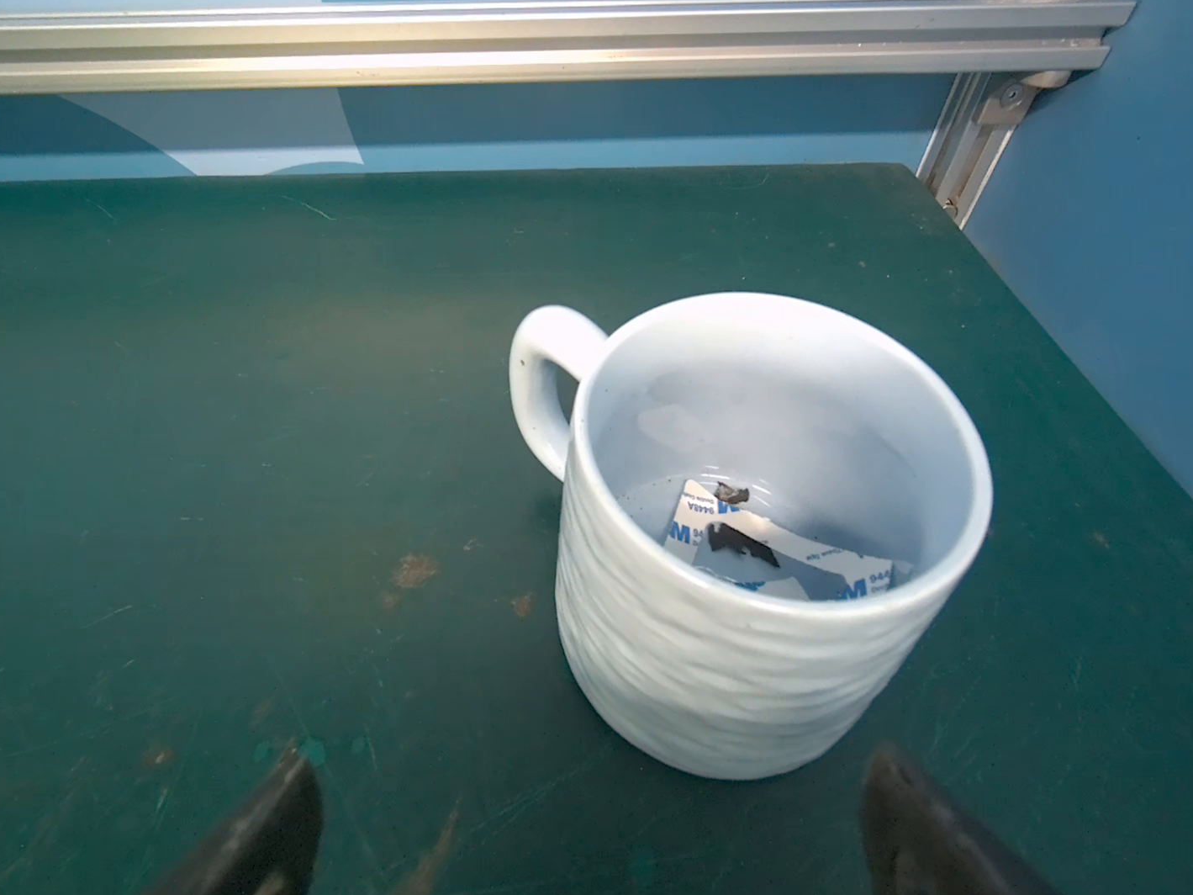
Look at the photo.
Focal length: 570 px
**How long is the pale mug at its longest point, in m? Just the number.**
0.120

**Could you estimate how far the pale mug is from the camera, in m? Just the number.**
0.111

